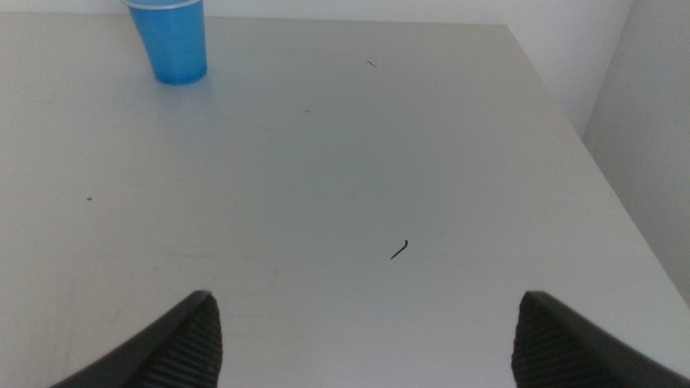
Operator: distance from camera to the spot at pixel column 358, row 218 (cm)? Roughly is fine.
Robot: approx. 34 cm
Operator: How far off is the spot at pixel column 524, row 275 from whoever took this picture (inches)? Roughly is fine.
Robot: approx. 12 in
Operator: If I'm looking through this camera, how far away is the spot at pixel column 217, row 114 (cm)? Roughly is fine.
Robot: approx. 43 cm
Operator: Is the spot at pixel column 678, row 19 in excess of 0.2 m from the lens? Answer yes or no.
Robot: yes
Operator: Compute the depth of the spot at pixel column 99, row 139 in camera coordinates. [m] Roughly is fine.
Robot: approx. 0.39 m
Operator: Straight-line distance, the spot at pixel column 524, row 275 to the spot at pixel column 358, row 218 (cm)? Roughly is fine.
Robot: approx. 11 cm
